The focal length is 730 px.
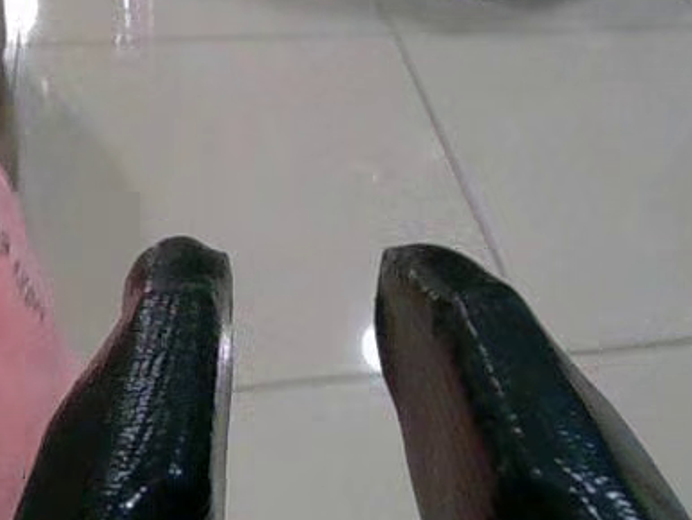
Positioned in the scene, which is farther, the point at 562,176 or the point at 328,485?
the point at 562,176

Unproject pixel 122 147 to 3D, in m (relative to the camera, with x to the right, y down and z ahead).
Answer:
(-0.259, -0.130, 0.819)

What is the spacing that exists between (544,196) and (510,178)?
0.142 ft

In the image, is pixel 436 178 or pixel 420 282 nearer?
pixel 420 282

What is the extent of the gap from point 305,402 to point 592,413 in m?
0.622

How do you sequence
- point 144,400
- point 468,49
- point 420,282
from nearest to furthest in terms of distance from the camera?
point 144,400
point 420,282
point 468,49

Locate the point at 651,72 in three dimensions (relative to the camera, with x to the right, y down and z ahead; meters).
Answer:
(0.414, -0.257, 1.039)

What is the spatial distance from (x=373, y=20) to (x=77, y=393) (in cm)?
102.7

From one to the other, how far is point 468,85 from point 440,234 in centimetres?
25.4

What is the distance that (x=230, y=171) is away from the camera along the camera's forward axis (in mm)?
826

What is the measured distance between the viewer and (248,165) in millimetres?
835

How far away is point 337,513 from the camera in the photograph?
0.614m

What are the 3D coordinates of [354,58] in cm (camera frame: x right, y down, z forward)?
(1.0, -27.0, 97.0)

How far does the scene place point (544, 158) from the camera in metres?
0.912

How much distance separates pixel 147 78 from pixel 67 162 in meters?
0.167

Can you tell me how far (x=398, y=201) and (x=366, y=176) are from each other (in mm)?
49

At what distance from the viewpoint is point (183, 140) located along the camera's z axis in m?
0.840

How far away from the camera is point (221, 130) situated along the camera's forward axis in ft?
2.816

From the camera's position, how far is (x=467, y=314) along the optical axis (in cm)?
7.5

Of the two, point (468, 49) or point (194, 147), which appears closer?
point (194, 147)

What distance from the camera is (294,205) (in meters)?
0.813

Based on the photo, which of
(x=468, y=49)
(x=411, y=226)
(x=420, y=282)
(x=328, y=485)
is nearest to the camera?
(x=420, y=282)

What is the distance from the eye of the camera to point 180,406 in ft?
0.200
